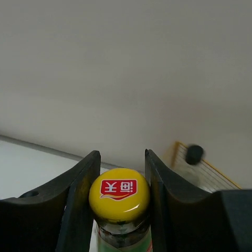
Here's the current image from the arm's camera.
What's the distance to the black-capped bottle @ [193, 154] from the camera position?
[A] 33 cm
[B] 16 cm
A
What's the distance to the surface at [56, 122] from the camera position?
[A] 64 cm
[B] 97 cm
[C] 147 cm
A
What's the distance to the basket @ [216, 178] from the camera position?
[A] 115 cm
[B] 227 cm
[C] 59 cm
C
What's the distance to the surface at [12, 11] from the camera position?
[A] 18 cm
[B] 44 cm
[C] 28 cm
B
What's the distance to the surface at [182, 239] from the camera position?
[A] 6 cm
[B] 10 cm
A
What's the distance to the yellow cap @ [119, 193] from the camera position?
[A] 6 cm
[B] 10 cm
B
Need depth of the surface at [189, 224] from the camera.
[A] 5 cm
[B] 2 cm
A
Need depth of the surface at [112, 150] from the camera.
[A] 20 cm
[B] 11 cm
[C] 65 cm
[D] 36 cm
C
